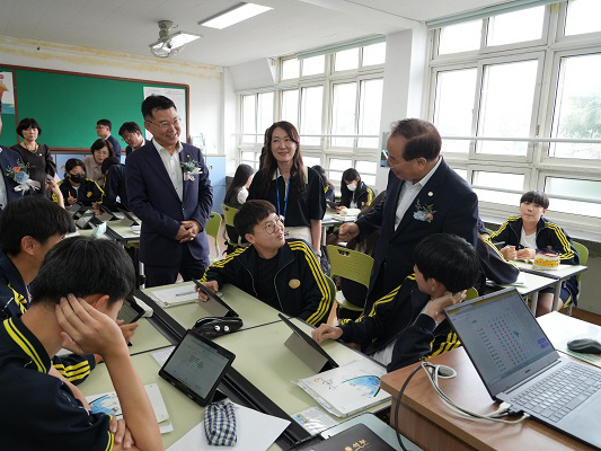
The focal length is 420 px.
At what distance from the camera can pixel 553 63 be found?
431 cm

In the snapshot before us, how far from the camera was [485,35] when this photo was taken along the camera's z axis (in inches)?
191

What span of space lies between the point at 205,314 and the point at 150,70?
7.44 metres

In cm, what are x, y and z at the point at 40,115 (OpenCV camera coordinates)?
(-441, -186, 702)

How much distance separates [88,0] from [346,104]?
3882mm

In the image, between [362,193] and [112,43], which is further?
[112,43]

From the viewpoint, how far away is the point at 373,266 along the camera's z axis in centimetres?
218

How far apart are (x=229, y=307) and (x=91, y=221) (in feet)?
8.99

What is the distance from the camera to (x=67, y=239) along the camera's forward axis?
1007mm

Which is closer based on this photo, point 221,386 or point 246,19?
point 221,386

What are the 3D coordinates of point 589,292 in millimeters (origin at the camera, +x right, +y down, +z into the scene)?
(2766, 644, 4027)

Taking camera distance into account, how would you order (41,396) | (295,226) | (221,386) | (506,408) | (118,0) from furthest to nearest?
1. (118,0)
2. (295,226)
3. (221,386)
4. (506,408)
5. (41,396)

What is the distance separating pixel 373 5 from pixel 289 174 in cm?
277

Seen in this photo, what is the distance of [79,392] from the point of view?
43.1 inches

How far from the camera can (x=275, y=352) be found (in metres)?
1.48

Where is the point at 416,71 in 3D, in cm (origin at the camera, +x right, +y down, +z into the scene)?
(146, -193, 525)

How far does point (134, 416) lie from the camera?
918 millimetres

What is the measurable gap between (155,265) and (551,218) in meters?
4.06

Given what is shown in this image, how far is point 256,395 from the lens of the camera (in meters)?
1.21

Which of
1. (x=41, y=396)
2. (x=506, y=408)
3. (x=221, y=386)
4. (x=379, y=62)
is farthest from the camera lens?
(x=379, y=62)

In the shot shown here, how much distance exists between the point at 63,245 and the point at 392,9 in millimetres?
4625

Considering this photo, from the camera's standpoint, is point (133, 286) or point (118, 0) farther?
point (118, 0)

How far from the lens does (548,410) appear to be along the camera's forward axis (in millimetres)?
1015
